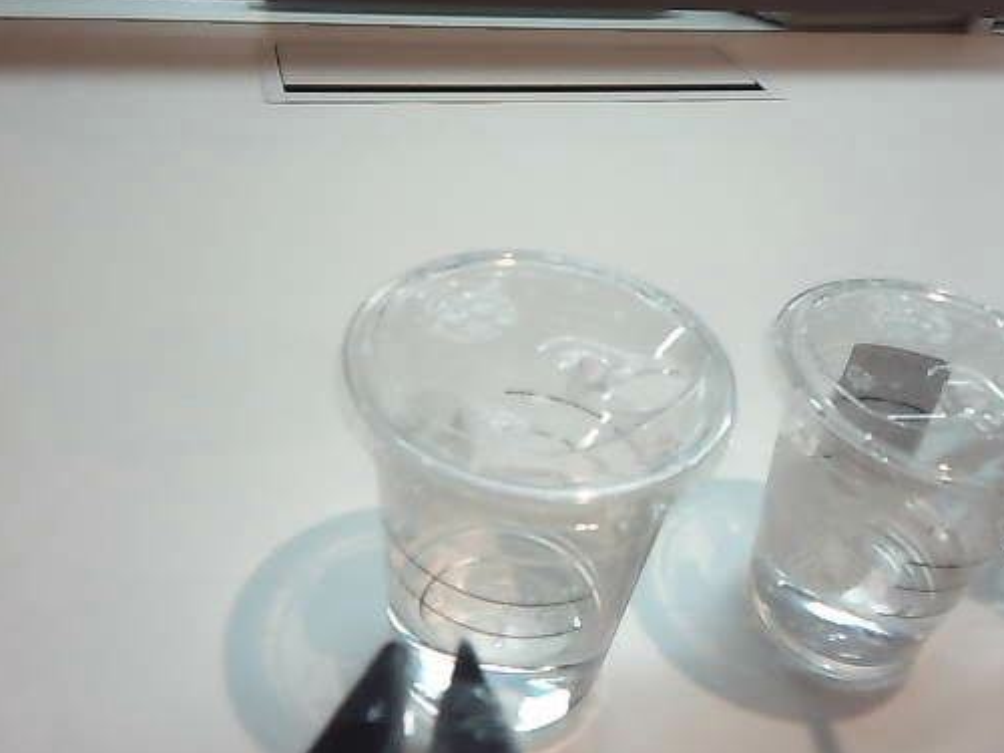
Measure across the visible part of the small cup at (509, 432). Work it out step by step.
True size ≈ 11.6 cm
Edges: (399, 633), (600, 267)
Size in pixels = √((600 - 399)² + (633 - 267)²) = 418 px
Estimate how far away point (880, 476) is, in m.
0.245
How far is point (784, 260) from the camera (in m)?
0.527
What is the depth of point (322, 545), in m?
0.325
